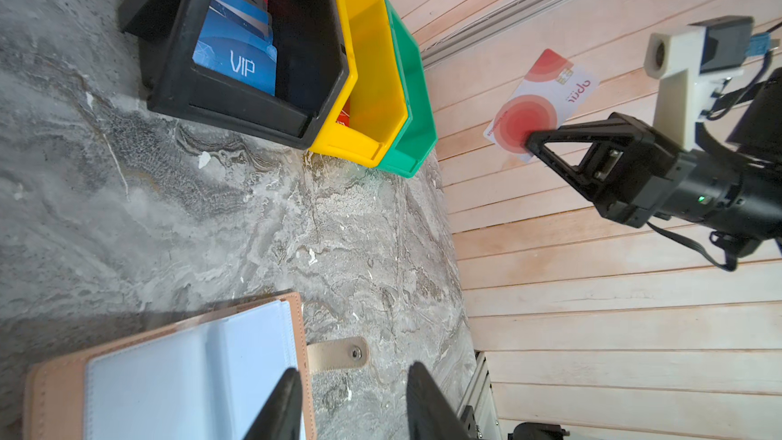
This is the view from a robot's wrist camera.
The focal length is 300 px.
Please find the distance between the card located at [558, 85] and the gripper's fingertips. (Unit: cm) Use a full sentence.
Measured from the fingertips, the card located at [558, 85] is 29.9 centimetres away.
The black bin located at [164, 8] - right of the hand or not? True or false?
false
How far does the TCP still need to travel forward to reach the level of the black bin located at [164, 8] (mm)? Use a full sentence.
The forward offset of the black bin located at [164, 8] from the gripper's fingertips along the gripper's axis is 119 millimetres.
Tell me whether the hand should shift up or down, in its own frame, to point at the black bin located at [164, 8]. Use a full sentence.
In gripper coordinates, the vertical direction toward the black bin located at [164, 8] is up.
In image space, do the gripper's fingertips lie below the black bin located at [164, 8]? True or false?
True.
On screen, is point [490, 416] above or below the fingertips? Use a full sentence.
In the shot, point [490, 416] is below the fingertips.
